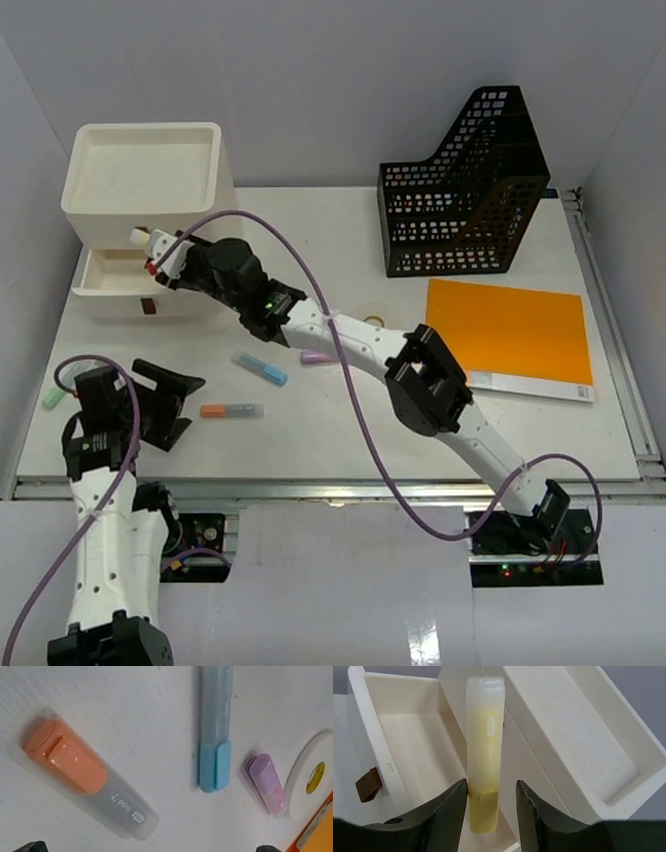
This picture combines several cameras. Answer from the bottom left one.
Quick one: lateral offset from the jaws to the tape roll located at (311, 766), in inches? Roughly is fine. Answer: 7 inches right
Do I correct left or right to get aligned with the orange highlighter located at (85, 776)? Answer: left
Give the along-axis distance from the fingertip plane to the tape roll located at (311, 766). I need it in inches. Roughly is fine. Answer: about 9 inches
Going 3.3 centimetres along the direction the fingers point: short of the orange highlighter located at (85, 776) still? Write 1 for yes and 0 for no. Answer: 1
